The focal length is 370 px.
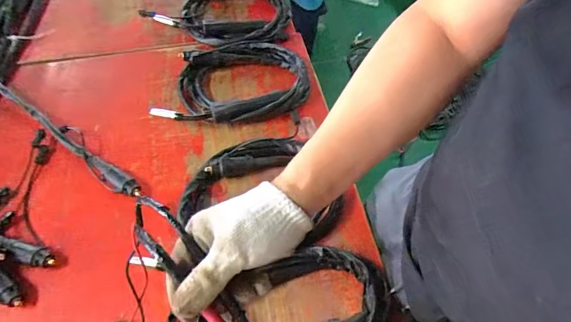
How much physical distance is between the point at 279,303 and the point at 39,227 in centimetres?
44.6

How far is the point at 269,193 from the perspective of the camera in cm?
33.4

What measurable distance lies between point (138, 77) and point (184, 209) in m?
0.409

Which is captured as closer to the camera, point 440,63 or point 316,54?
point 440,63

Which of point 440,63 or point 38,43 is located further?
point 38,43

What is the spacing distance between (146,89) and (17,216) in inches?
14.68

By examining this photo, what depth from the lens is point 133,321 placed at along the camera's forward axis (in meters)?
0.555

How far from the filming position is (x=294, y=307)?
1.902ft

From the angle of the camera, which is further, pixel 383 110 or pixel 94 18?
pixel 94 18

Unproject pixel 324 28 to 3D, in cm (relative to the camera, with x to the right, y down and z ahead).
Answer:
(21.6, -73.7, 203.9)

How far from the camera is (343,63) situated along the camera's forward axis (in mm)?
1982

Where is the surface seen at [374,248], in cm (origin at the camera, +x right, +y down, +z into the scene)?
(15.1, 14.7, 62.1)

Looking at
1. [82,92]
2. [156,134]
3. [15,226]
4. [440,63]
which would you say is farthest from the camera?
[82,92]

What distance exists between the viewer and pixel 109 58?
89.9 centimetres

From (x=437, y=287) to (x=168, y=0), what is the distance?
99.9 cm

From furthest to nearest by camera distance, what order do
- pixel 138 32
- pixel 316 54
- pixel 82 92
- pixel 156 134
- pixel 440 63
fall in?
pixel 316 54, pixel 138 32, pixel 82 92, pixel 156 134, pixel 440 63

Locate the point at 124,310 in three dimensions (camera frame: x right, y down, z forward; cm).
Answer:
(-24.9, 23.1, 56.6)

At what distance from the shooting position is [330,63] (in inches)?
80.52

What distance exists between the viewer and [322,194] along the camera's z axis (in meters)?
0.346

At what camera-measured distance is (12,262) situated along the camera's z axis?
590 mm

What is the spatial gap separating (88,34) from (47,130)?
417mm

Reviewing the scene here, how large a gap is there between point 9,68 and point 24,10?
0.698ft

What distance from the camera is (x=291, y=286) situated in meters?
0.595
